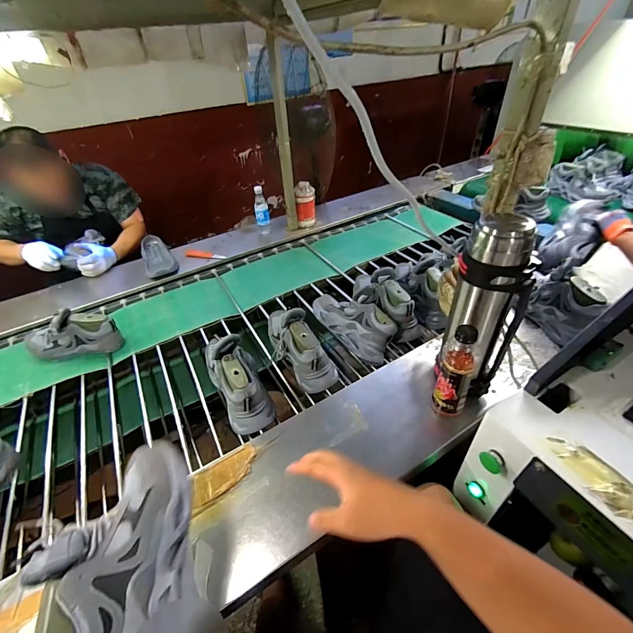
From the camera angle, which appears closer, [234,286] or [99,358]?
[99,358]

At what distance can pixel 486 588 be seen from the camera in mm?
307

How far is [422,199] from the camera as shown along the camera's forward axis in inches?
68.51

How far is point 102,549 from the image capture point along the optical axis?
390 mm

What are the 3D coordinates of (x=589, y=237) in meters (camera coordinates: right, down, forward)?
(0.905, -0.261, 1.069)

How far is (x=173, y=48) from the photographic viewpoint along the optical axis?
1.025 meters

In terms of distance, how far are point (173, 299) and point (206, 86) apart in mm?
1823

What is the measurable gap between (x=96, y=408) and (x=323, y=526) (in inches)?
46.60

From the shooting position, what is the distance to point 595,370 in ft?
1.994

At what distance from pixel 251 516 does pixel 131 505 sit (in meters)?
0.237

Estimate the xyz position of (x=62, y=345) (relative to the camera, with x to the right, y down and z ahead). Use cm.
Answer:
(-75.2, 8.4, 95.6)

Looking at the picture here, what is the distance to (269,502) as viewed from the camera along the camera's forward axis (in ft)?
2.014

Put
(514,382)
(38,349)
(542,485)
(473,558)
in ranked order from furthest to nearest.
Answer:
(38,349)
(514,382)
(542,485)
(473,558)

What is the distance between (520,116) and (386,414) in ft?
2.020

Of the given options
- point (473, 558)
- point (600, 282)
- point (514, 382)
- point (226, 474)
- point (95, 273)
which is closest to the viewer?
point (473, 558)

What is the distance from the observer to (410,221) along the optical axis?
158.1cm

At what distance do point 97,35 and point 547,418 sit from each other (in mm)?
1421

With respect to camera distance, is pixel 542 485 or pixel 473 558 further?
pixel 542 485

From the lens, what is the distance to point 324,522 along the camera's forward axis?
1.118 feet

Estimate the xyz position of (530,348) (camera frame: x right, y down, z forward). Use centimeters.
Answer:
(56.2, 8.3, 85.0)

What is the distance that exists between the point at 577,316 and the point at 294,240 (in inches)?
42.34

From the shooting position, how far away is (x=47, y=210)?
1.302 metres

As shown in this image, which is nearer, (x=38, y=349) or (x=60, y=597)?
(x=60, y=597)
